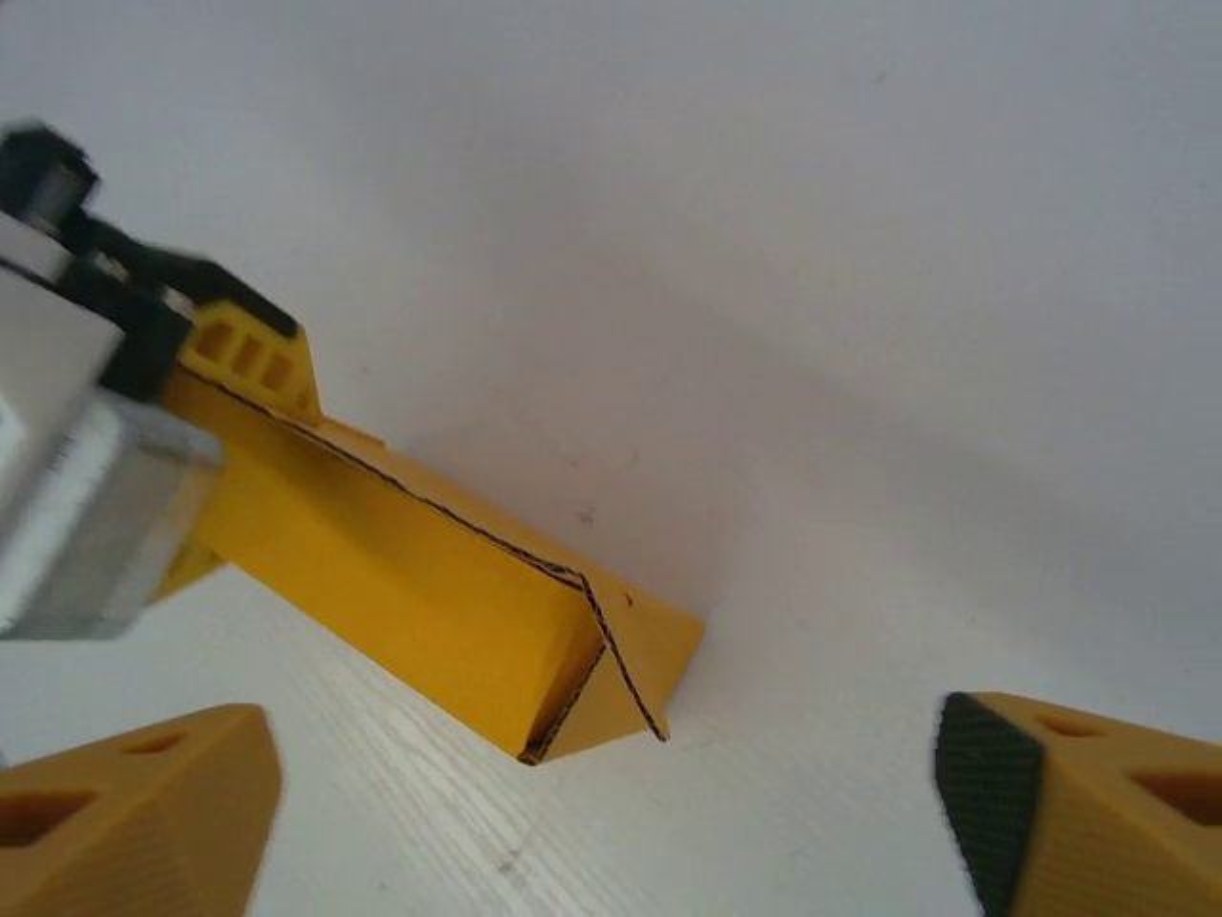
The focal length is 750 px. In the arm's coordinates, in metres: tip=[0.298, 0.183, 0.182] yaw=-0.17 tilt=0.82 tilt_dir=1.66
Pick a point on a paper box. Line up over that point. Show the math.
Paper box: pixel (440, 574)
Going straight down, the gripper lands at: (754, 721)
Offset right in the picture ~ -0.059 m
Offset up in the picture ~ 0.034 m
Picture right, in the arm's axes = (cos(yaw), sin(yaw)) = (cos(-0.17), sin(-0.17)) = (0.986, -0.169)
Picture up, in the arm's axes = (-sin(yaw), cos(yaw)) = (0.169, 0.986)
Move = offset right * picture right + offset up * picture up = -0.059 * (0.986, -0.169) + 0.034 * (0.169, 0.986) = (-0.052, 0.043) m
Goal = tip + move = (0.298, 0.183) + (-0.052, 0.043) = (0.246, 0.226) m
Length of the move = sqrt((-0.052)**2 + 0.043**2) = 0.067 m
Lined up before the move (within 0.02 m)? 0.067 >= 0.02, so no
